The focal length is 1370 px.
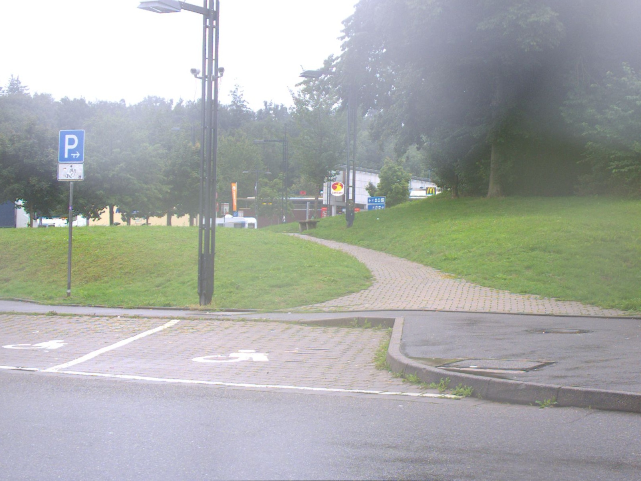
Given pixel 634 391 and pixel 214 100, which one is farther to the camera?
pixel 214 100

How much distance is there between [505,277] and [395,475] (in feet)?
59.6

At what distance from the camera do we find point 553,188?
1961 inches

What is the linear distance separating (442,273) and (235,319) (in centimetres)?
829

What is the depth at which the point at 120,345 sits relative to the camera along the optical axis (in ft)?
56.9

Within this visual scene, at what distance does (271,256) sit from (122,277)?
3.02 meters

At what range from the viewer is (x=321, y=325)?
19.5 meters

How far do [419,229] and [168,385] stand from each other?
26.4 meters

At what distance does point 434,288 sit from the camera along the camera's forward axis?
24.5 metres

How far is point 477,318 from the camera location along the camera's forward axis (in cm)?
1886

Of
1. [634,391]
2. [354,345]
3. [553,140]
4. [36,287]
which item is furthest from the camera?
[553,140]

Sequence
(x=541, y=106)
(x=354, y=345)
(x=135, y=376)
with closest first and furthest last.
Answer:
(x=135, y=376), (x=354, y=345), (x=541, y=106)

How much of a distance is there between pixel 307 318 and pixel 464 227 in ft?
58.0

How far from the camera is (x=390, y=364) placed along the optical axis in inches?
566

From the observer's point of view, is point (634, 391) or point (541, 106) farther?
point (541, 106)

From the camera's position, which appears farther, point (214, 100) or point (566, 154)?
point (566, 154)

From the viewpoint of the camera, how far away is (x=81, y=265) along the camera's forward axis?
95.5ft

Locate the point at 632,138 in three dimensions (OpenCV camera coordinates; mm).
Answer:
(9255, -2991, 40687)

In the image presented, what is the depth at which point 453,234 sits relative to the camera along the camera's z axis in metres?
36.0

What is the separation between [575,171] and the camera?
4902 centimetres

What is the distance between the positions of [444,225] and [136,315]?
734 inches

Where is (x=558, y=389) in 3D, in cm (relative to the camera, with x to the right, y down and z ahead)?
(198, 123, 1142)

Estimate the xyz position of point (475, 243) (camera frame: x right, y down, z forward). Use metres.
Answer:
(3.65, 0.06, 32.30)
